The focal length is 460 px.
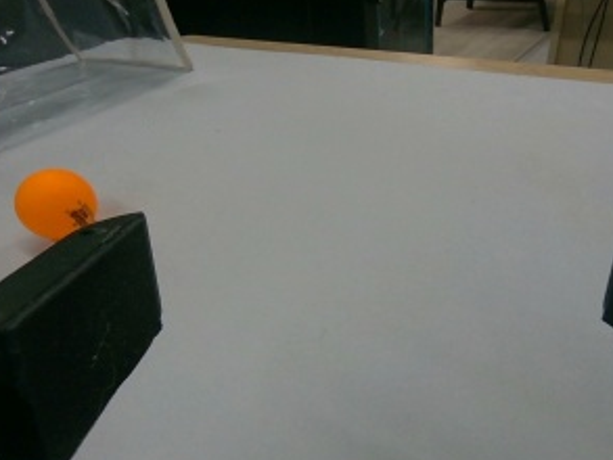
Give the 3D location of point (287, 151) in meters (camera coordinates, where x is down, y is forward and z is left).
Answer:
(-0.057, 0.333, 0.013)

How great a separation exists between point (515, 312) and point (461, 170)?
0.122 m

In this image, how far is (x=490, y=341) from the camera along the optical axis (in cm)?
17.2

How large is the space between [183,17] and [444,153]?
119.7 cm

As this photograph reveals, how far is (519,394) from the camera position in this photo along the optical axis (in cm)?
15.2

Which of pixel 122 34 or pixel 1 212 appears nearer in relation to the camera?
pixel 1 212

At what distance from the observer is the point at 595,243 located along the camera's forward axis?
206 mm

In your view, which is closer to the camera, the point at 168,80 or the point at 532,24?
the point at 168,80

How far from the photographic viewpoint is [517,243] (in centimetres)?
21.5

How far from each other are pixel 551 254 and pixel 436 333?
0.075m

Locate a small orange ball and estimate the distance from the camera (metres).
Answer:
[53,205], 0.258 metres

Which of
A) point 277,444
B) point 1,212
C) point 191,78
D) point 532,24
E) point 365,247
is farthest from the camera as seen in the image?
point 532,24

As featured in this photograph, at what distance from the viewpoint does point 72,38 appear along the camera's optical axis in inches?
24.14

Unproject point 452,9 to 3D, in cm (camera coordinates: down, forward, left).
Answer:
(-175.1, 351.9, -116.3)

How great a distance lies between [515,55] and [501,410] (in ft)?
9.036

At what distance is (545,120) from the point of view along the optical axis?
1.039 feet

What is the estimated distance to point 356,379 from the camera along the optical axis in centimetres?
16.9

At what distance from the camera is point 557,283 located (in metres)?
0.190
